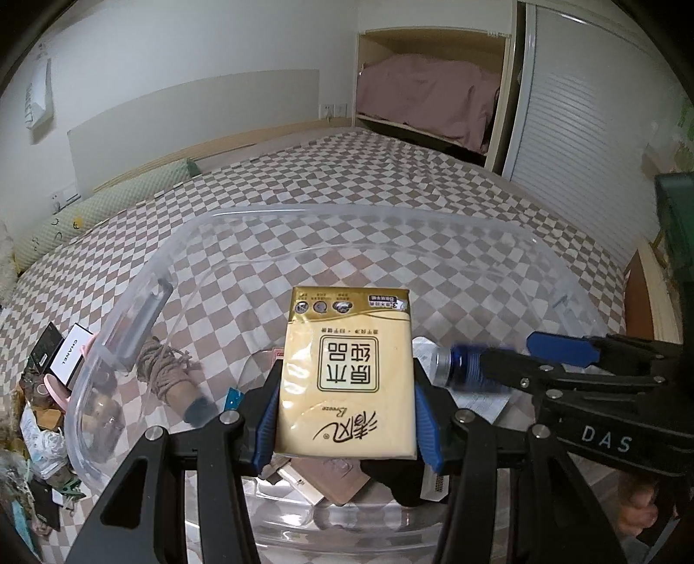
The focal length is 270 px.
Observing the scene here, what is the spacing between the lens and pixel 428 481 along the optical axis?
7.22 inches

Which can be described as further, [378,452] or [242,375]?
[242,375]

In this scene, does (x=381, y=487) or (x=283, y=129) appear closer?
(x=381, y=487)

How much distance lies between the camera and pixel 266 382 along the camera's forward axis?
0.094 meters

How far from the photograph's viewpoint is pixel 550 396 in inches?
2.71

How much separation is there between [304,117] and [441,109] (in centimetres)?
64.9

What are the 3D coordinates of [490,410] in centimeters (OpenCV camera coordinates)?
(14.7, 11.4, 22.2)

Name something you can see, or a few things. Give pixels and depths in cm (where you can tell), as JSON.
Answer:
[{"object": "bed", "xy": [391, 174], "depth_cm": 79.2}, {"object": "gold tissue pack", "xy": [347, 373], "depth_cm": 9.4}, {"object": "clear container", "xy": [130, 304]}]

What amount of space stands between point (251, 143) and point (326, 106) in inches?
17.33

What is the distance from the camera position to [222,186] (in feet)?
2.454

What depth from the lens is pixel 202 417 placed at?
0.277m

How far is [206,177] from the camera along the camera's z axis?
2.657ft

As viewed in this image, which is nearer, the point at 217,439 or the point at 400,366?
the point at 217,439

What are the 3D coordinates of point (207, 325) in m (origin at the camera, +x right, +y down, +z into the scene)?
(-0.218, 0.044, 0.384)

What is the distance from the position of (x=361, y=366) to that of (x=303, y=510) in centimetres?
23.3

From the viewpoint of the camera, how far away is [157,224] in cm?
61.1

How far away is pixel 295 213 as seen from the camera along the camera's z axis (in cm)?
23.5

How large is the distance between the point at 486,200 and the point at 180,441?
0.876 metres
